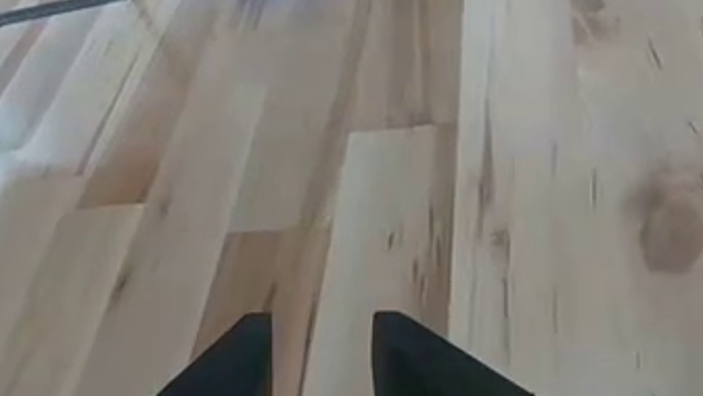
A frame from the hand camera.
For this image, is the table located at column 513, row 160 less than 100 mm away from the camera? Write 1 for yes and 0 for no. 0
Estimate how far from the lens the surface at column 107, row 279 is. (in mm) Number only. 264
I'd like to know how much farther the surface at column 101, row 367 is than the surface at column 492, row 376 from where the camera is. (in mm) Number only. 153
Tell me the distance between the camera and the surface at column 699, row 286. (in mm) Number only. 206
Estimate how far from the lens the surface at column 180, row 97 is. (in mm) Number only. 334
what is distance of the surface at column 463, row 3 to the camera
(in mm) Number only. 323
For this image, determine the depth of the surface at column 57, row 74. (in mm) Number only. 383
how far between the surface at column 57, row 74 and the table located at column 513, row 160
(in mm) Number only. 271
